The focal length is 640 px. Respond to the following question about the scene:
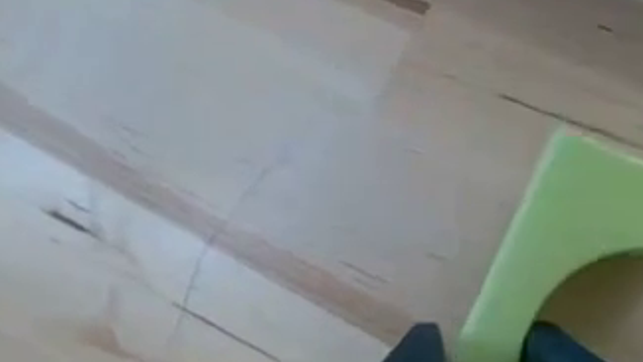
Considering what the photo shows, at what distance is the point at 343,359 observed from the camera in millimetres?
126

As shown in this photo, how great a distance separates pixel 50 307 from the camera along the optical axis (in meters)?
0.15

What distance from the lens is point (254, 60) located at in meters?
0.14

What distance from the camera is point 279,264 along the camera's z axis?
0.13 m

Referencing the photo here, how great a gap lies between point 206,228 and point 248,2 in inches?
1.90

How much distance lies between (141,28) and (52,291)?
6.1 centimetres

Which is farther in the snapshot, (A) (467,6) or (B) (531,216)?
(A) (467,6)

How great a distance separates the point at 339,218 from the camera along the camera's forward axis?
0.13 meters

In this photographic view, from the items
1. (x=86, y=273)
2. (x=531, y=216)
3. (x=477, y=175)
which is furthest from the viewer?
(x=86, y=273)

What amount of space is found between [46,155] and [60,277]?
27 mm

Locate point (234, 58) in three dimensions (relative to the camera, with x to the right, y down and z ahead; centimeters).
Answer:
(-1.7, -2.5, 14.2)

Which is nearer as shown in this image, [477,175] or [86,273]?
[477,175]

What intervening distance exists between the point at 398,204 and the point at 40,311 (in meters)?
0.08

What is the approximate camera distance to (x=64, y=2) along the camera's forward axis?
15.7 cm

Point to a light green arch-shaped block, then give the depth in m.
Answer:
[578, 206], 0.095 m

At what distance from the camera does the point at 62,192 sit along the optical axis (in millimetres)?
151

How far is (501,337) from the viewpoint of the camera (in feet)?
0.31

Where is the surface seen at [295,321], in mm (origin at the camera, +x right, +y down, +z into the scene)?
(-5, 28, 130)
